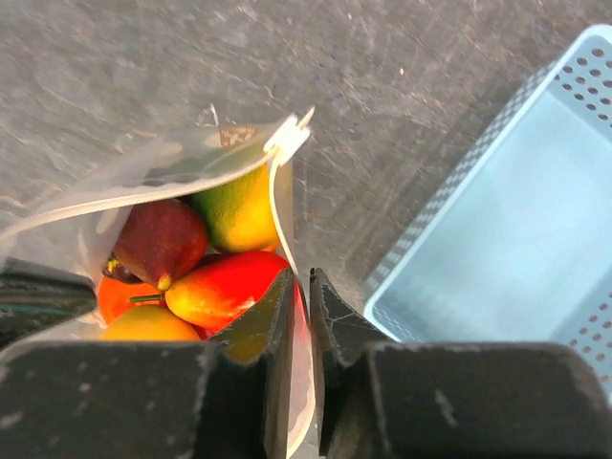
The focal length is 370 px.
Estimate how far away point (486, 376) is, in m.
0.032
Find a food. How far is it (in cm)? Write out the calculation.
Location: (163, 243)
Endpoints: (138, 277), (186, 204)
Span in pixels = sqrt((186 - 138)^2 + (277 - 204)^2) = 87 px
True span ≈ 4.6 cm
Distance = focal length * true span / span in pixels = 370 * 4.6 / 87 = 19.6 cm
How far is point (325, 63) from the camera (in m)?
0.359
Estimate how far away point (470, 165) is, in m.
0.312
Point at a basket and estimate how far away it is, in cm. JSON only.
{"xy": [504, 257], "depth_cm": 37.1}
